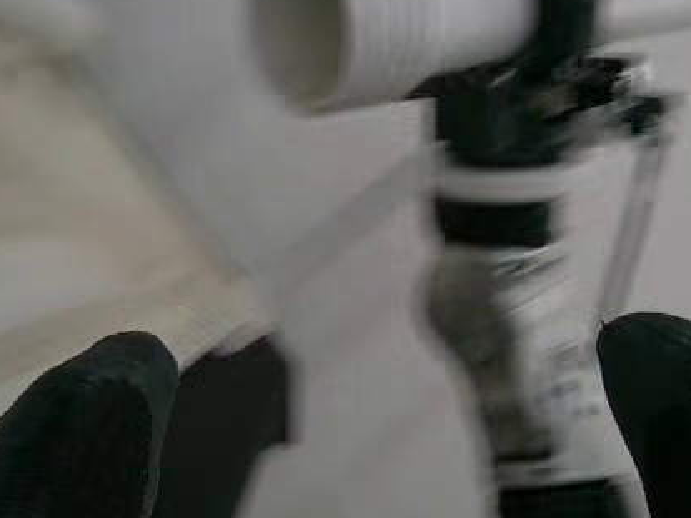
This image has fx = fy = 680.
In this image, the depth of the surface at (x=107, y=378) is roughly 0.08 m.
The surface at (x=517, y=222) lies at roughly 0.26 m from the camera.
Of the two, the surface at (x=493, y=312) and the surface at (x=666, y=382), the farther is the surface at (x=493, y=312).
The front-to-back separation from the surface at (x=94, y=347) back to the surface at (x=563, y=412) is 0.18 m.
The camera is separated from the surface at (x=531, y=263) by 0.26 m.
